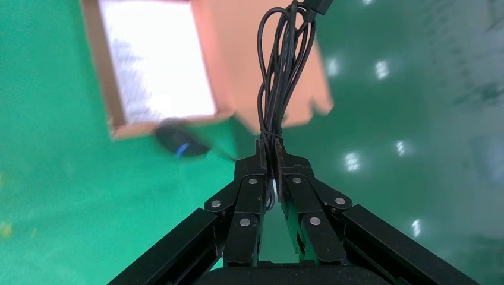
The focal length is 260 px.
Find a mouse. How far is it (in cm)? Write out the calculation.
Position in the image: (178, 141)
Edges: (162, 121), (197, 156)
Apparent size = √((197 - 162)² + (156 - 121)²) = 49 px
Actual size ≈ 7.4 cm
Depth = focal length × actual size / apparent size = 260 × 7.4 / 49 = 39.3 cm
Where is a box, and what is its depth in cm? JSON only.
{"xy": [113, 101], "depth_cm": 35.0}
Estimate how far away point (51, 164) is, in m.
0.310
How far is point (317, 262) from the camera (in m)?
0.074
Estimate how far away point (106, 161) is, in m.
0.341
